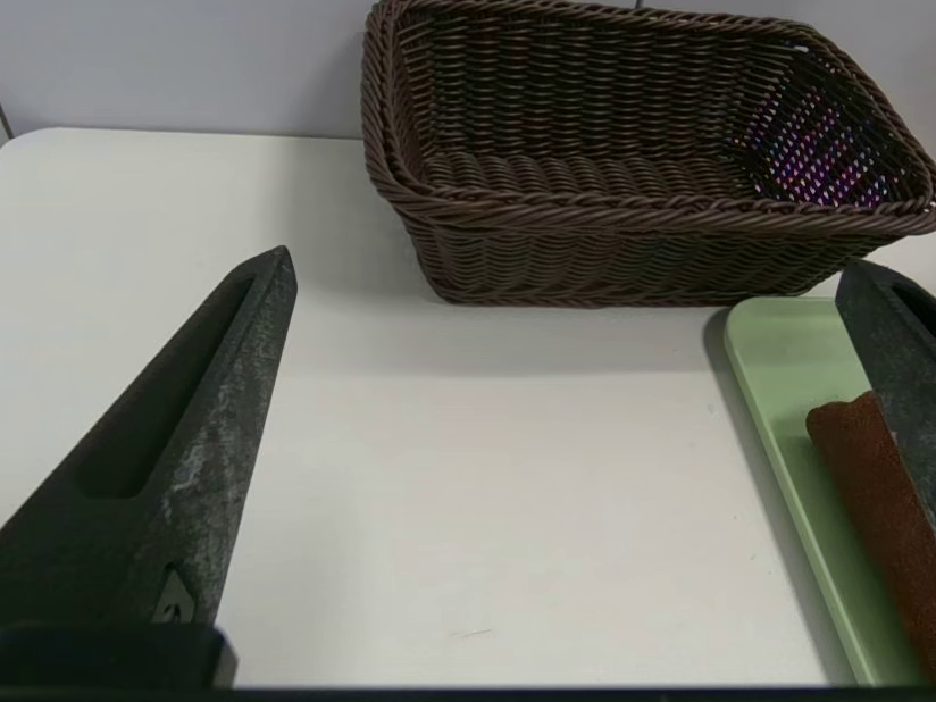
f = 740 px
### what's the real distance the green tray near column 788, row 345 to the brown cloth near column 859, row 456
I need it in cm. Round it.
Close to 10 centimetres.

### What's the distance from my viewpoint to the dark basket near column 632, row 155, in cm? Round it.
It's 52 centimetres away.

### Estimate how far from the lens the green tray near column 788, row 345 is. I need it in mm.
415 millimetres.

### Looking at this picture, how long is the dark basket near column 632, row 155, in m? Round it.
Approximately 0.29 metres.

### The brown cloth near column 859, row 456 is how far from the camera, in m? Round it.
Around 0.32 metres.

